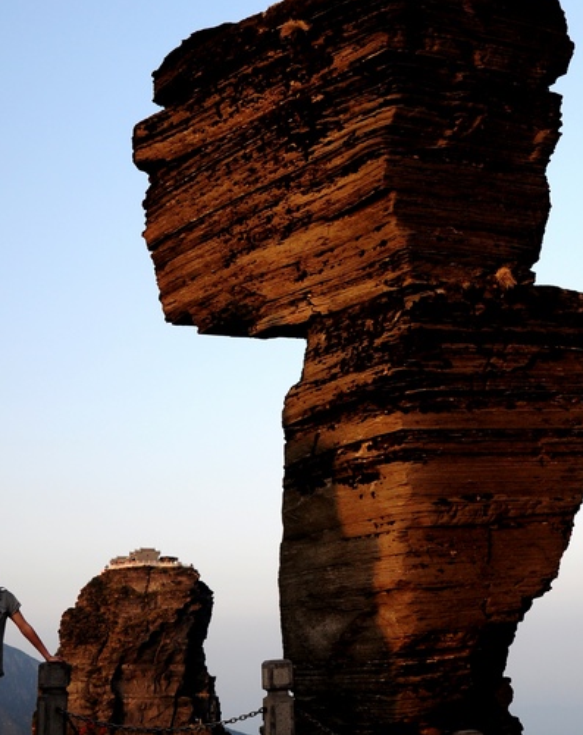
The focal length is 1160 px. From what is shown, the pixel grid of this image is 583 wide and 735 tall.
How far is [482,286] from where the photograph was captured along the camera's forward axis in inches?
501

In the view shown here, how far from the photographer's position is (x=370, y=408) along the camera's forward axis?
1255 cm

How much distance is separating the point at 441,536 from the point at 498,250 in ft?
11.4

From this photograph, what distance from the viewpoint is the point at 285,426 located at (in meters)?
13.9

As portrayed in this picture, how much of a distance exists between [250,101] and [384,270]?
3.00 m

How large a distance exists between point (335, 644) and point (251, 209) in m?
5.32

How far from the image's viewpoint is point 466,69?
1323 centimetres

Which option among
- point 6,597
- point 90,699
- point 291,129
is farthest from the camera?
point 90,699

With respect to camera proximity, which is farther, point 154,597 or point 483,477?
point 154,597

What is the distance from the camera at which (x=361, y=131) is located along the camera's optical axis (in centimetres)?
1296

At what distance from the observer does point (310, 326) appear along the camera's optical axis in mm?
13725

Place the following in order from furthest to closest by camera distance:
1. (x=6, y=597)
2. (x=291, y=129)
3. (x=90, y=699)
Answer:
(x=90, y=699) > (x=291, y=129) > (x=6, y=597)

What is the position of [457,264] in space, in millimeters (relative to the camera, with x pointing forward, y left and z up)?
(13013, -1862, 1154)

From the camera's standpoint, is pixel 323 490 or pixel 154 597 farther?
pixel 154 597

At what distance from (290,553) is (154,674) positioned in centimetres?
2140

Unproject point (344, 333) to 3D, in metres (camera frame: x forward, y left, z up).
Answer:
(13.13, -0.60, 0.38)

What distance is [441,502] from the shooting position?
12.1m

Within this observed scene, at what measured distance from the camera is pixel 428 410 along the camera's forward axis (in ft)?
40.1

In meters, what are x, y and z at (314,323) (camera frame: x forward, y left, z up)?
(13.64, -0.28, 0.52)

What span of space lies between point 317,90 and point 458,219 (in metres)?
2.22

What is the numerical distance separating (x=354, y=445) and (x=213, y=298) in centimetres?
321

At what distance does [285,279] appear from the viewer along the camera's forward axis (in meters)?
13.9

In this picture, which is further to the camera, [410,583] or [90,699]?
[90,699]
